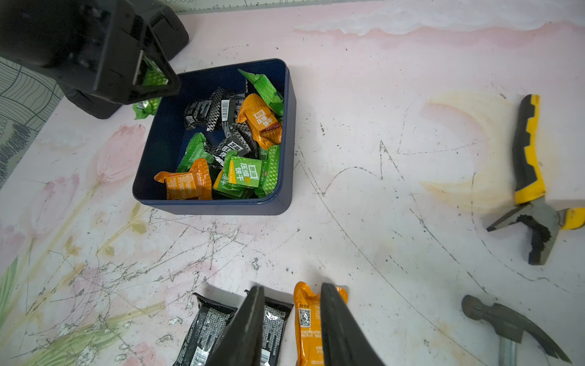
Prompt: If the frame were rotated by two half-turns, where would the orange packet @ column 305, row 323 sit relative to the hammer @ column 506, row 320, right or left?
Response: left

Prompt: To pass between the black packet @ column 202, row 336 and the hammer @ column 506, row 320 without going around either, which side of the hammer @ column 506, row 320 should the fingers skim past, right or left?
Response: left

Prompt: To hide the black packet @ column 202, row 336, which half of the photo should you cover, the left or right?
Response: left

